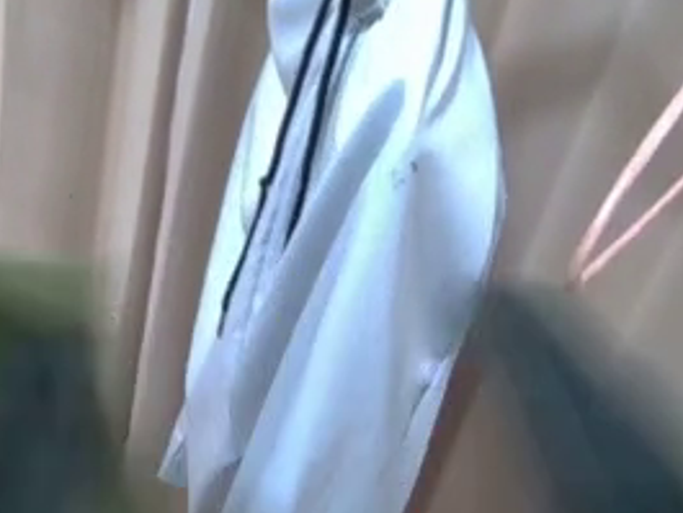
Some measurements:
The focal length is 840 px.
Checking: how far is the spot at pixel (16, 150) from my camera right now? No need to be exact.
85 cm
What's the depth to the spot at pixel (135, 16)? No need to be exact.
81 cm
Quick one: depth of the spot at pixel (243, 78)? No need to be exact.
80 cm
How far off is the spot at pixel (94, 19) from whoever took this picture? No need to be exact.
80 cm
For the spot at pixel (192, 204) and the spot at pixel (537, 122), whose distance to the camera is larger?
The spot at pixel (192, 204)
What depth would a depth sensor at the camera report for the spot at pixel (63, 50)? No need to be exact.
80 cm
